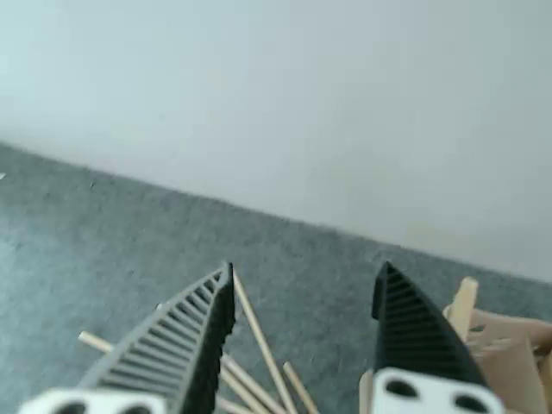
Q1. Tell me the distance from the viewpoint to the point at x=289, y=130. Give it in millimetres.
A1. about 411 millimetres

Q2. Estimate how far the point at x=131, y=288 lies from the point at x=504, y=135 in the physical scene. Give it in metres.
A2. about 0.384 metres

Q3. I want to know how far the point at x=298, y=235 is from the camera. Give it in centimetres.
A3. about 45.5 centimetres

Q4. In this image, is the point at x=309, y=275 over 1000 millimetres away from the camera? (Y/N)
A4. N

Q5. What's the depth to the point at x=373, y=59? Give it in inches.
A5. about 13.2 inches

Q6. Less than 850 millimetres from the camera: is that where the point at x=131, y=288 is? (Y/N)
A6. Y

